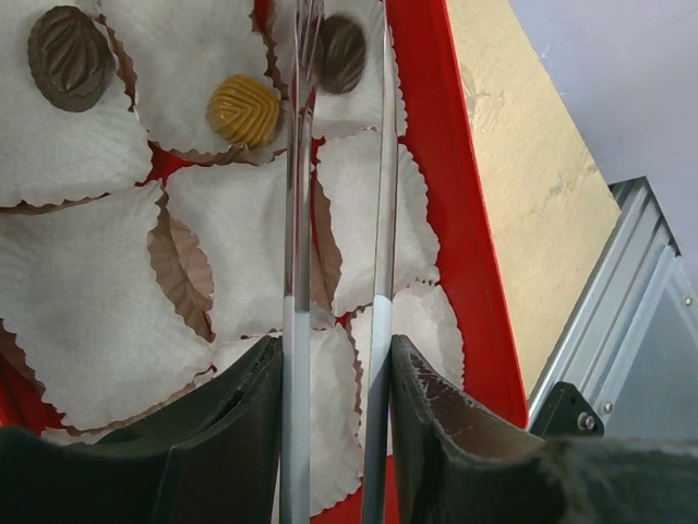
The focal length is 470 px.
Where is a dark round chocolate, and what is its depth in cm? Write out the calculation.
Location: (71, 60)
Edges: (36, 83), (102, 35)
Apparent span = √((102 - 36)² + (83 - 35)²) = 82 px
Actual span ≈ 2.9 cm
Depth = focal length · actual span / apparent span = 470 · 2.9 / 82 = 16.6 cm
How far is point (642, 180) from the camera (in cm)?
42.4
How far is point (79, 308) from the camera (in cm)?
16.9
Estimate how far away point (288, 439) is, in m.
0.12
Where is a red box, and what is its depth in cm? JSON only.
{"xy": [437, 139], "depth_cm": 23.1}
